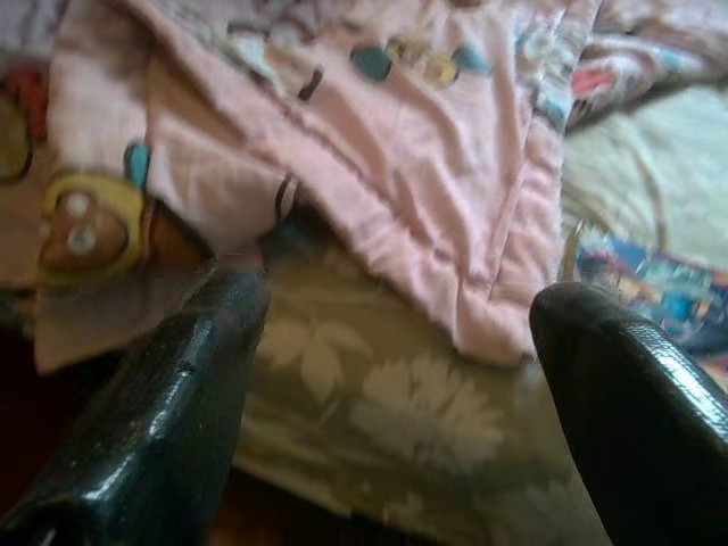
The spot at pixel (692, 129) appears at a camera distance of 569 mm.
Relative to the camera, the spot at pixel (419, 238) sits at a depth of 341 mm.
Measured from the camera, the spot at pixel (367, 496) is 423 mm away.
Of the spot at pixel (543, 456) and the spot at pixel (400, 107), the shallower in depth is the spot at pixel (543, 456).
